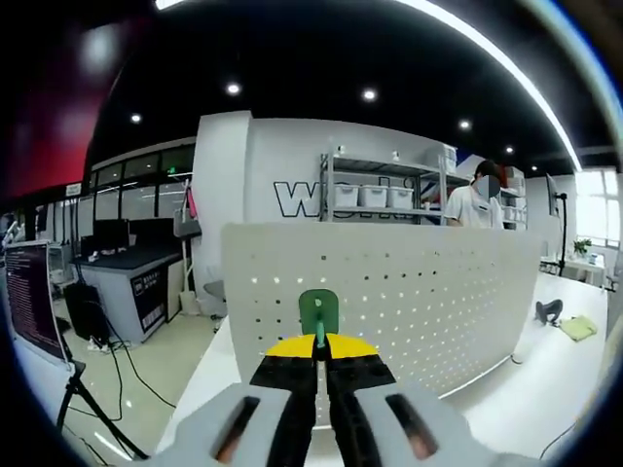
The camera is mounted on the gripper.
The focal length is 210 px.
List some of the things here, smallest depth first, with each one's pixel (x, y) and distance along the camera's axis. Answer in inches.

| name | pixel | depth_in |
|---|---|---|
| white pegboard | [440, 306] | 10.0 |
| metal shelf rack | [330, 163] | 77.4 |
| white storage bin | [346, 196] | 83.0 |
| white storage bin | [370, 196] | 84.2 |
| white storage bin | [399, 197] | 85.9 |
| white storage bin | [439, 155] | 91.2 |

